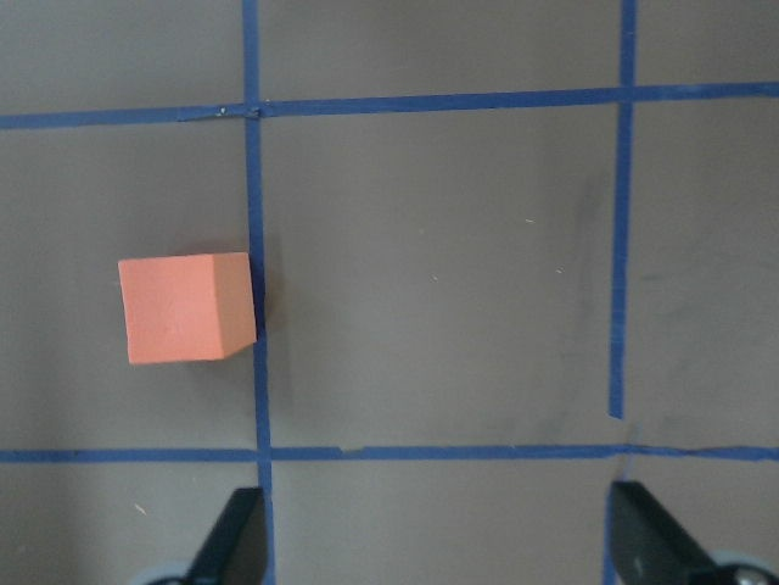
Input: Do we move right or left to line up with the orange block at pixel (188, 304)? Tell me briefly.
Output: Looks like left.
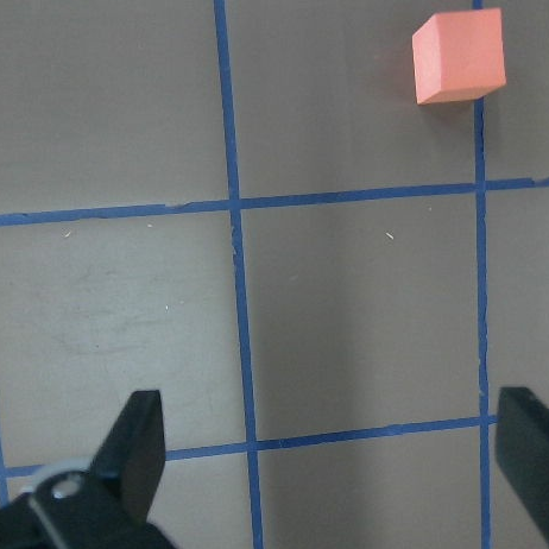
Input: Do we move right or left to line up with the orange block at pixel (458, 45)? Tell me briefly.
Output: Looks like right.
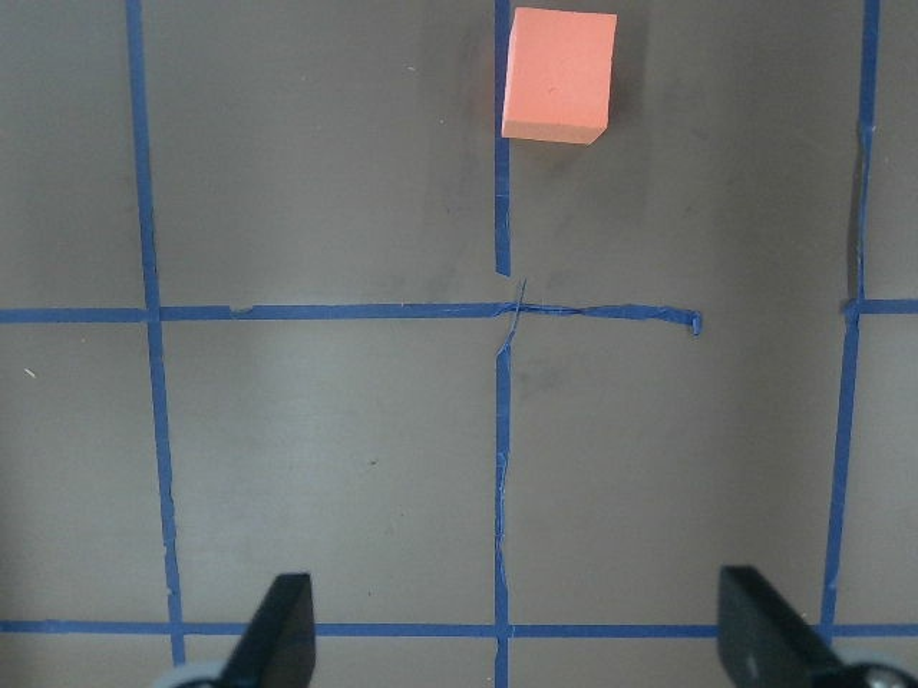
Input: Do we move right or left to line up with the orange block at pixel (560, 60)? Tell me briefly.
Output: Looks like right.
